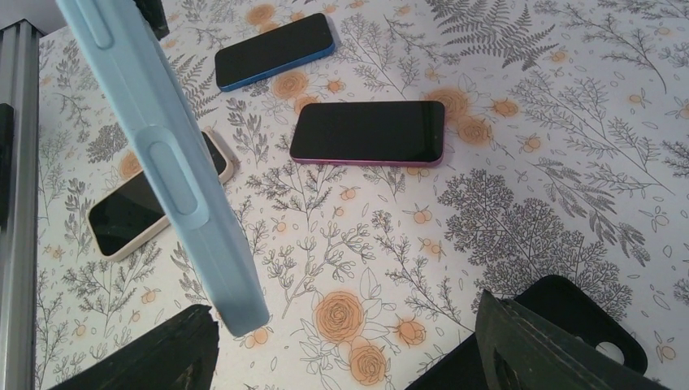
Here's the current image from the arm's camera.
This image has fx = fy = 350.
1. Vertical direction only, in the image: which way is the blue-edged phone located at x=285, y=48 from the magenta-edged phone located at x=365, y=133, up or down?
Up.
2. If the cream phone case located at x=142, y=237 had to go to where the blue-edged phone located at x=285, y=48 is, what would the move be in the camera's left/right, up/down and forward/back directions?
124mm right; 215mm up; 79mm forward.
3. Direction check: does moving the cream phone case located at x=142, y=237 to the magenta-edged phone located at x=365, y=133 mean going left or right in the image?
Right.
